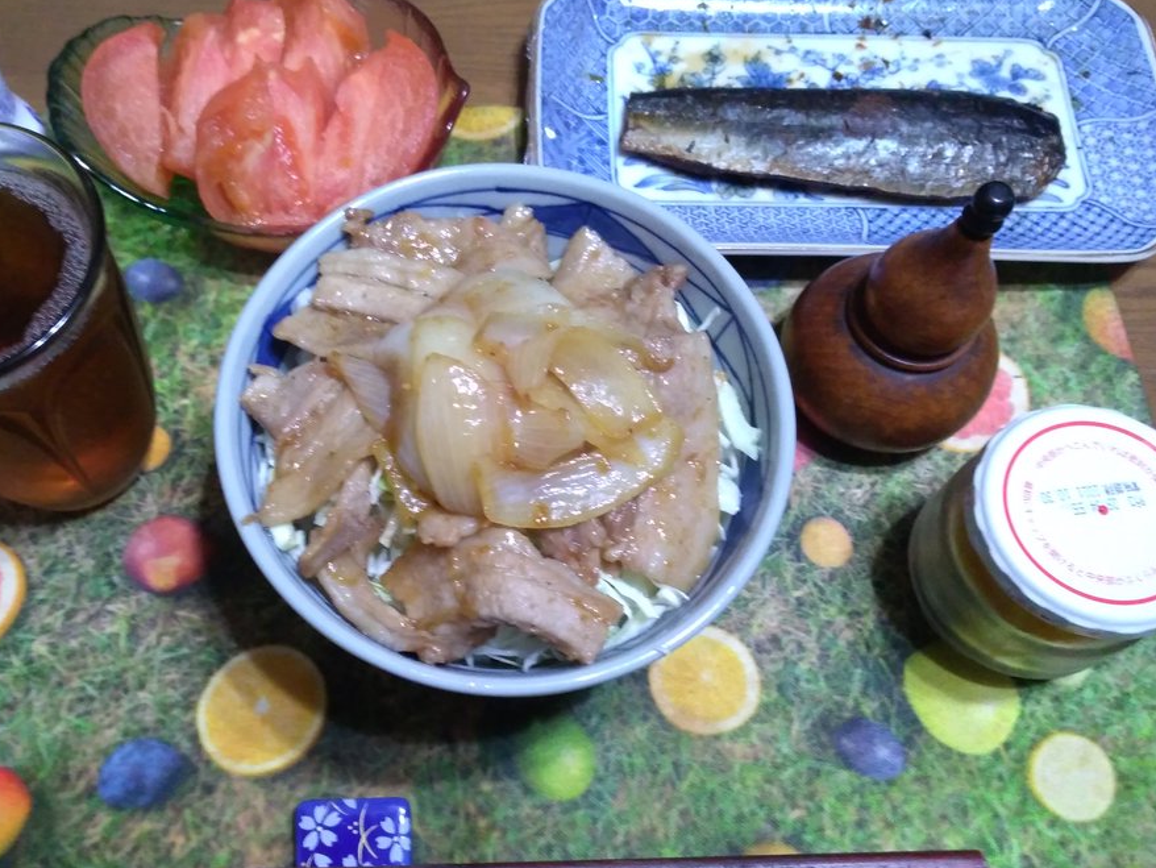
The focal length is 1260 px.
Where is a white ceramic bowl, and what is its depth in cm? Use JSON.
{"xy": [560, 220], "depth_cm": 35.4}
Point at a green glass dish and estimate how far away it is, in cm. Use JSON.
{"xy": [182, 189], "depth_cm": 43.0}
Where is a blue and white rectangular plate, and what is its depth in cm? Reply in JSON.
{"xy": [884, 53], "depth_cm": 50.0}
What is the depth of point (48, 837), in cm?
35.2
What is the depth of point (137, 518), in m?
0.40
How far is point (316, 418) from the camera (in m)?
0.32
